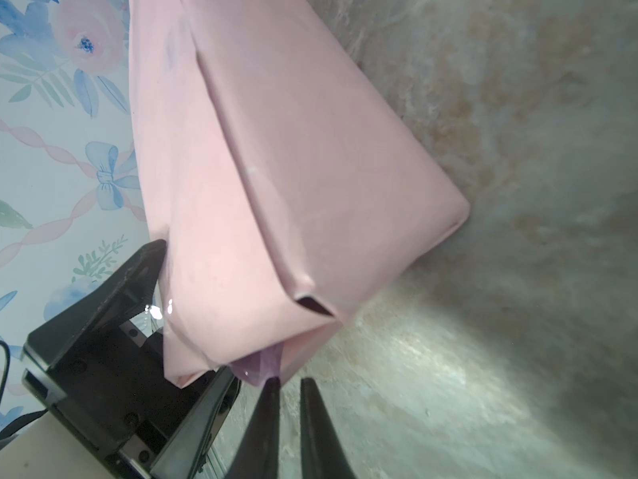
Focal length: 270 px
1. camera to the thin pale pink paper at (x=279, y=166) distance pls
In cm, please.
5.9 centimetres
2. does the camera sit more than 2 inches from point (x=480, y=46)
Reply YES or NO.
YES
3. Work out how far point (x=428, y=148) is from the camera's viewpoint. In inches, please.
4.3 inches
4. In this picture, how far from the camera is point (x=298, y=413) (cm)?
19.2 centimetres
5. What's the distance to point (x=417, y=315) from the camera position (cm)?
11.9 centimetres
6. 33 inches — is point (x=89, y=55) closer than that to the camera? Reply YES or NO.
YES
